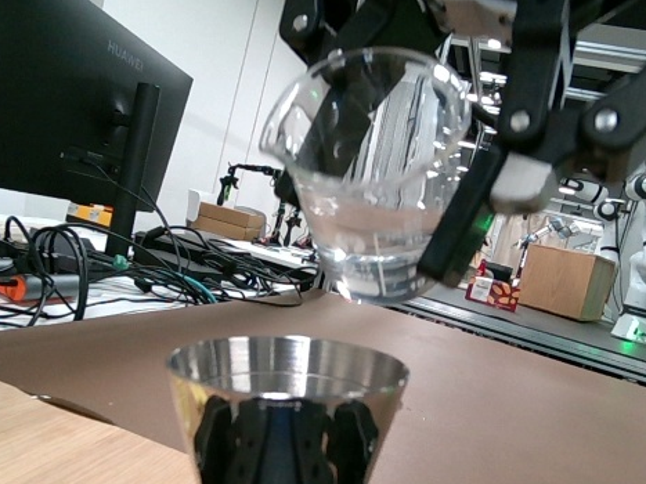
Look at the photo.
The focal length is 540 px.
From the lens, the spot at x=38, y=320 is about 0.568 metres away.
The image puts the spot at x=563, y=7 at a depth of 0.149 metres.
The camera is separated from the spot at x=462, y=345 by 1.075 metres.
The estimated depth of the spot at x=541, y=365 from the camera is 1.073 metres.
